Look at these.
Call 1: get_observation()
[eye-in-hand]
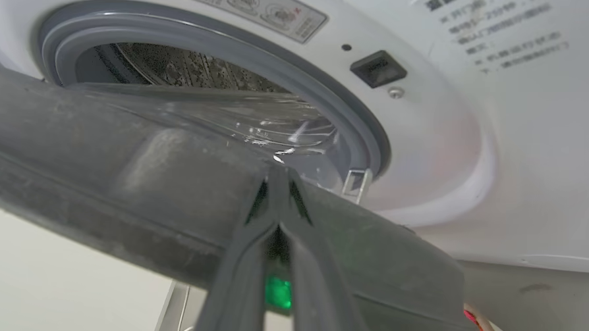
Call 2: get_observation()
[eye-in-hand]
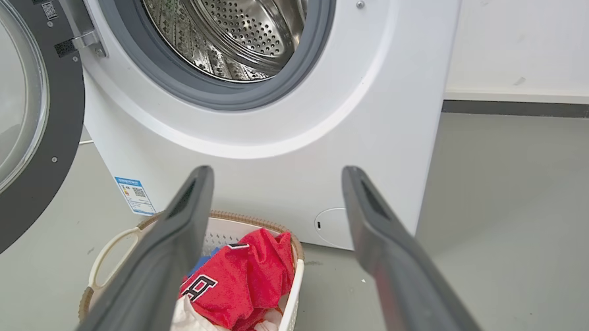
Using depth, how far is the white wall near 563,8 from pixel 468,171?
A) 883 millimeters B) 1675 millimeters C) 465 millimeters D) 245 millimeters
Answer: C
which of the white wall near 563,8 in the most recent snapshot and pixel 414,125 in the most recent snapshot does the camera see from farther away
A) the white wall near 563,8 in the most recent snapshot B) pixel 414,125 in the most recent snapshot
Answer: A
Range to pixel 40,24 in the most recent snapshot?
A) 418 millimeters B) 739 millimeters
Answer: A
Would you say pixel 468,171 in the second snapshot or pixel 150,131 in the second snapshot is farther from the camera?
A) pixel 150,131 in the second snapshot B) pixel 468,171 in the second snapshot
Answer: B
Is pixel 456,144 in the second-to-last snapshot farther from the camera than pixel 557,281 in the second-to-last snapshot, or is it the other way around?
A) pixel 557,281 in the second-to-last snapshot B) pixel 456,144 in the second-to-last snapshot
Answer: A
